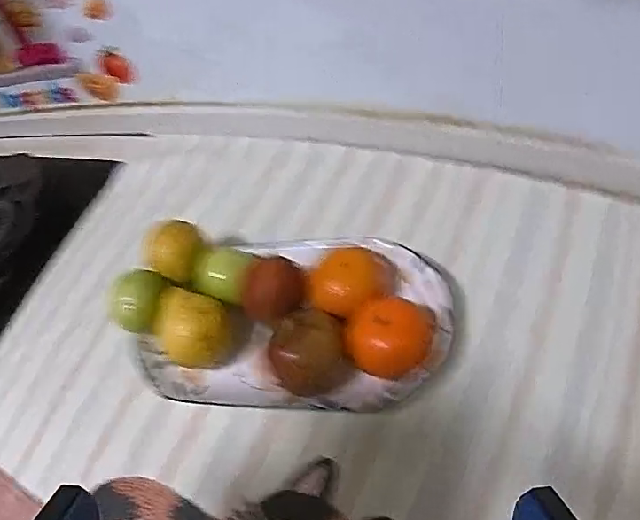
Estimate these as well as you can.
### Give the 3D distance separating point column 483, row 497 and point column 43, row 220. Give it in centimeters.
62.3 centimetres

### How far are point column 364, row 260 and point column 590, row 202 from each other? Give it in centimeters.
23.3 centimetres

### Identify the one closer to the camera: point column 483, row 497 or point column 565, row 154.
Point column 483, row 497

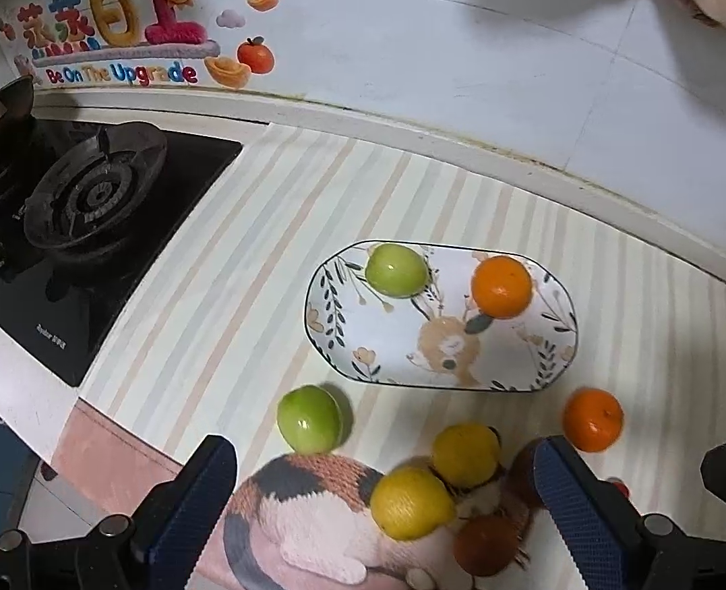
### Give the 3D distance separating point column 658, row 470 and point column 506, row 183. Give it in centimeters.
40.1 centimetres

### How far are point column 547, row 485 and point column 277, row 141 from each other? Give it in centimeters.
56.2 centimetres

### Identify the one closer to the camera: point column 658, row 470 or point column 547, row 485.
Point column 547, row 485

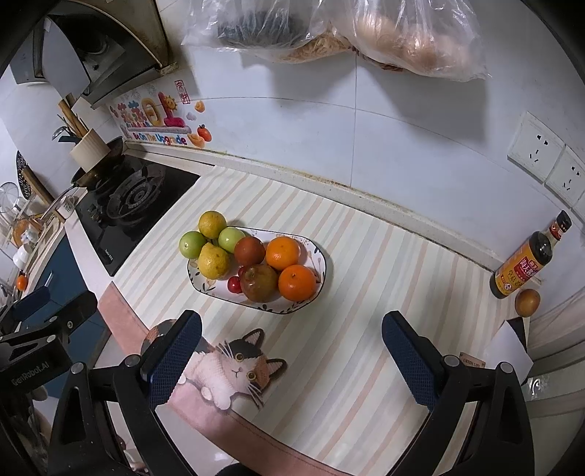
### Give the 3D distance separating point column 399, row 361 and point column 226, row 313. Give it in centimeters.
35.2 centimetres

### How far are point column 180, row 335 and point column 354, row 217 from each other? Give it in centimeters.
44.3 centimetres

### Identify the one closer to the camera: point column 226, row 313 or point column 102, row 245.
Point column 226, row 313

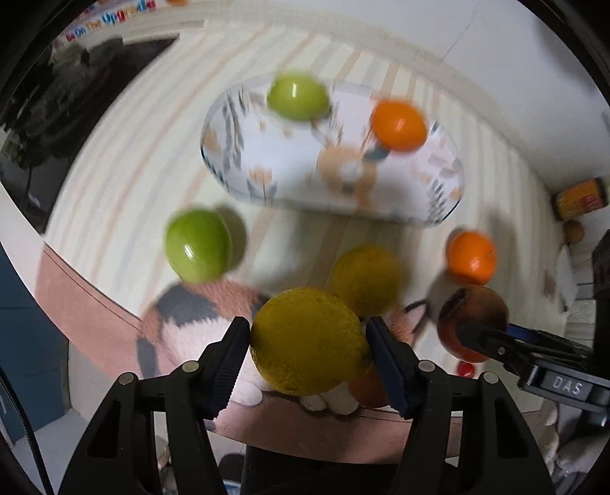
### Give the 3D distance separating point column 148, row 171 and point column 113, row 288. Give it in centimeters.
12.8 centimetres

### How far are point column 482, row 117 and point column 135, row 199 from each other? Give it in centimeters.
53.0 centimetres

